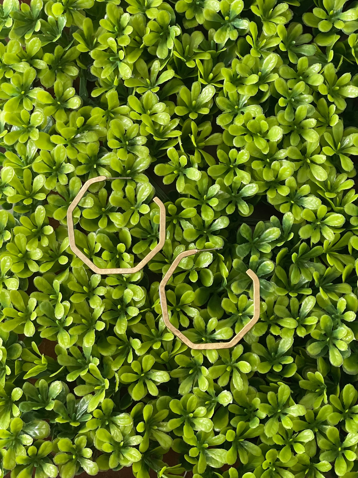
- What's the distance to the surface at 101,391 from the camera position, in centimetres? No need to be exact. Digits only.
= 27
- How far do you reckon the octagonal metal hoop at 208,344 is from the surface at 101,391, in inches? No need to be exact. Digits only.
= 2
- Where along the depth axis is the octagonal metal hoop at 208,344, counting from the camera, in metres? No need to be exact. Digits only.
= 0.27
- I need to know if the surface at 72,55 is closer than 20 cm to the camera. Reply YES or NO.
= NO
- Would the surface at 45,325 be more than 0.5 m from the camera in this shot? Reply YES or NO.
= NO
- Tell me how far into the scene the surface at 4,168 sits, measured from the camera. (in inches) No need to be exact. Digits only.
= 11
